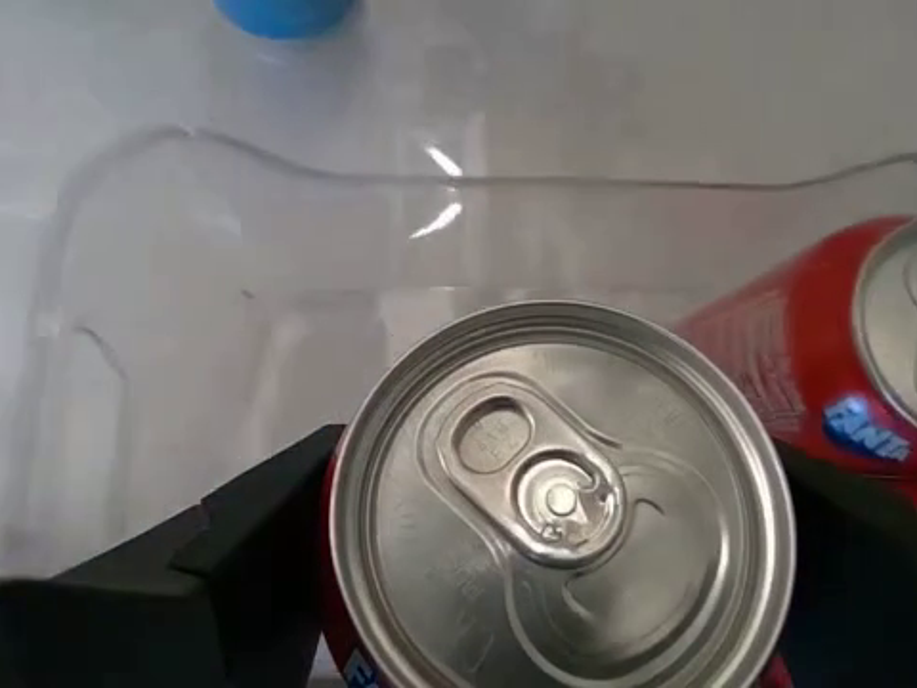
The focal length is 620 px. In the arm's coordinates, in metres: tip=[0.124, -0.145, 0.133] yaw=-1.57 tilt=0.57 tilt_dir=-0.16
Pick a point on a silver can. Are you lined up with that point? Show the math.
Silver can: pixel (564, 522)
Spot straight below the gripper: (547, 457)
Error right in the picture: about -0.004 m
Error up in the picture: about -0.009 m
Picture right, in the arm's axes = (cos(yaw), sin(yaw)) = (cos(-1.57), sin(-1.57)) = (0.001, -1.000)
Picture up, in the arm's axes = (-sin(yaw), cos(yaw)) = (1.000, 0.001)
Move = error right * picture right + error up * picture up = -0.004 * (0.001, -1.000) + (-0.009) * (1.000, 0.001) = (-0.009, 0.004) m
Goal = tip + move = (0.124, -0.145) + (-0.009, 0.004) = (0.115, -0.141) m
Length of the move = sqrt((-0.009)^2 + 0.004^2) = 0.010 m
Lined up (within 0.02 m)? 0.010 < 0.02, so yes
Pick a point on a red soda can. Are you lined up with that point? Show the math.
Red soda can: pixel (898, 346)
Spot straight below the gripper: (547, 457)
Error right in the picture: about 0.089 m
Error up in the picture: about 0.027 m
Picture right, in the arm's axes = (cos(yaw), sin(yaw)) = (cos(-1.57), sin(-1.57)) = (0.001, -1.000)
Picture up, in the arm's axes = (-sin(yaw), cos(yaw)) = (1.000, 0.001)
Move = error right * picture right + error up * picture up = 0.089 * (0.001, -1.000) + 0.027 * (1.000, 0.001) = (0.027, -0.089) m
Goal = tip + move = (0.124, -0.145) + (0.027, -0.089) = (0.151, -0.234) m
Length of the move = sqrt(0.027^2 + (-0.089)^2) = 0.093 m
Lined up (within 0.02 m)? 0.093 >= 0.02, so no
